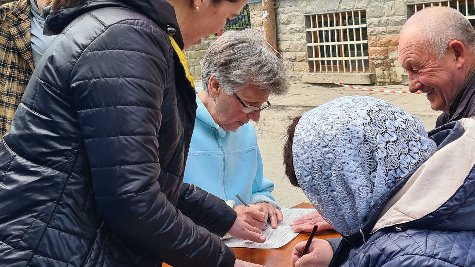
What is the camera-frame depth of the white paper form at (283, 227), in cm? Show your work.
Edges: (224, 242), (315, 209)
Physical span parallel to the image plane: about 39.7 cm
Span in pixels = sqrt((315 - 224)^2 + (242 - 209)^2) = 97 px
Focal length: about 560 px
Depth = focal length * physical span / span in pixels = 560 * 39.7 / 97 = 229.2 cm
